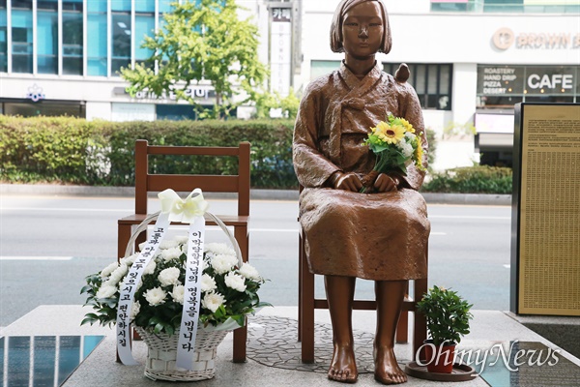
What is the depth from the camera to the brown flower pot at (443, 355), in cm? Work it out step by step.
Edges: (431, 340), (431, 372)
Physical span across the view ≈ 16.0 cm
Apparent span = 372 - 340 = 32 px
Focal length ≈ 760 px
Depth = focal length · physical span / apparent span = 760 · 16.0 / 32 = 380.0 cm
